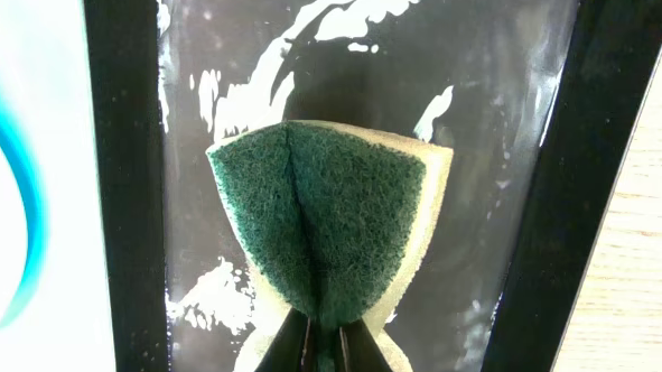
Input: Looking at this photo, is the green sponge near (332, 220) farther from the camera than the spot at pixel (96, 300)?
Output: No.
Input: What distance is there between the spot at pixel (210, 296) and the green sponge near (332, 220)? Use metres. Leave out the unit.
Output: 0.131
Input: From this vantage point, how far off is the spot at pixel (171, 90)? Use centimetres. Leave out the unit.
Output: 15.9
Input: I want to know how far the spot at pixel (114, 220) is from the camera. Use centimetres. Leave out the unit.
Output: 14.2
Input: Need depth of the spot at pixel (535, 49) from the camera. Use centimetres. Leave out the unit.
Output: 15.3
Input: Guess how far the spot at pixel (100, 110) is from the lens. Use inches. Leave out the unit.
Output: 5.0
